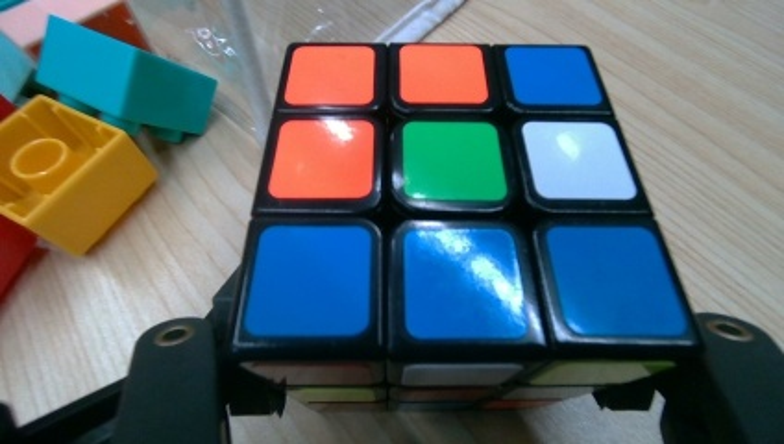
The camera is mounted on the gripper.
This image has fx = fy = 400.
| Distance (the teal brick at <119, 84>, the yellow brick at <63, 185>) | 1.2in |
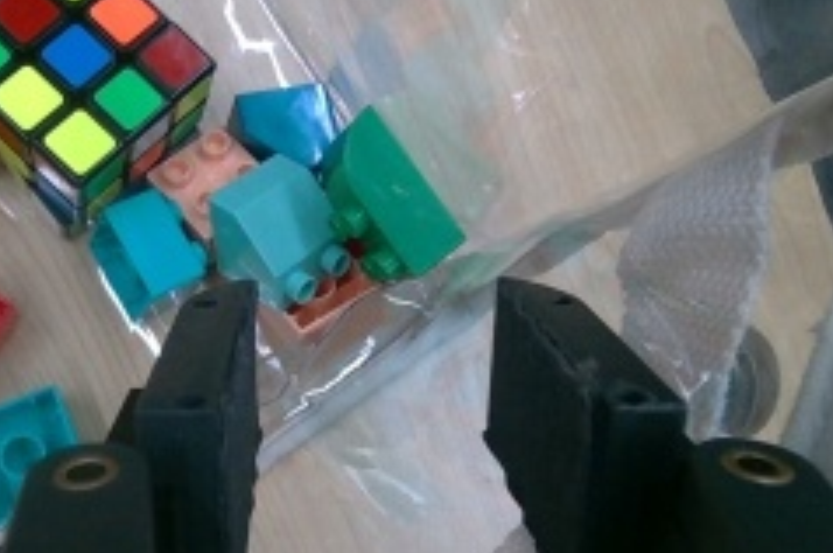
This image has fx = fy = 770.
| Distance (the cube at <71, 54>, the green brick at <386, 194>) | 3.8in |
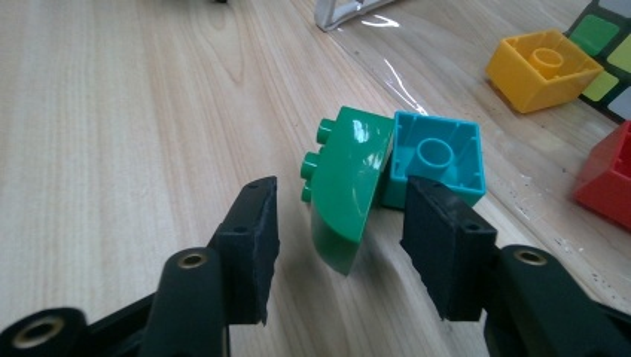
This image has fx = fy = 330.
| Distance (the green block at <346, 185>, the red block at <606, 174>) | 3.7in |
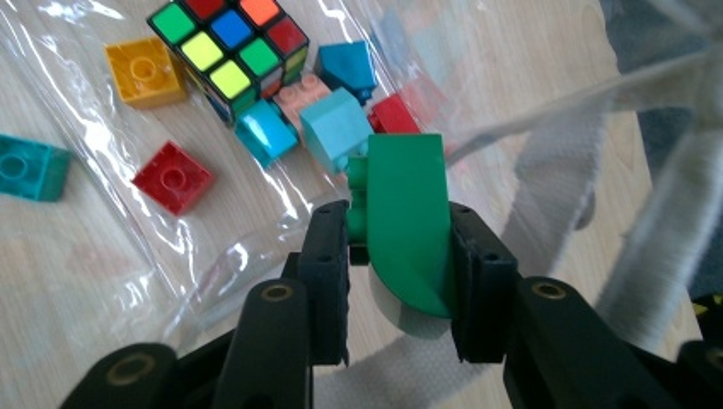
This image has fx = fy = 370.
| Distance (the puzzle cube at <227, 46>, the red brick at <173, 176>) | 3.2in |
